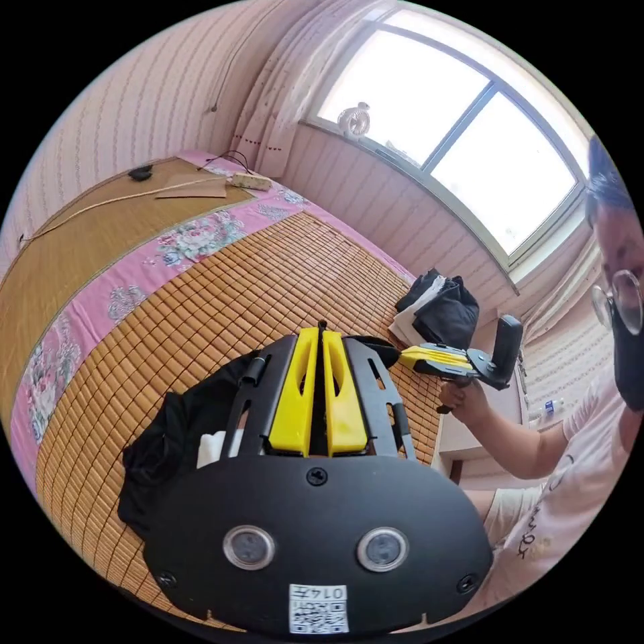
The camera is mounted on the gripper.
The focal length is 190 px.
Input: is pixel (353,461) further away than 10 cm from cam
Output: no
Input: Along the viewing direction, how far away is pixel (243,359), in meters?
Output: 0.352 m
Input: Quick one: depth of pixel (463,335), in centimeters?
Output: 51.5 cm
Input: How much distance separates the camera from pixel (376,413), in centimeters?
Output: 7.0 cm
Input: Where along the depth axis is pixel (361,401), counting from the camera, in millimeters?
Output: 76 mm
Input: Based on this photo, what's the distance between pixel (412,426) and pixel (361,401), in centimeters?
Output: 48.0 cm
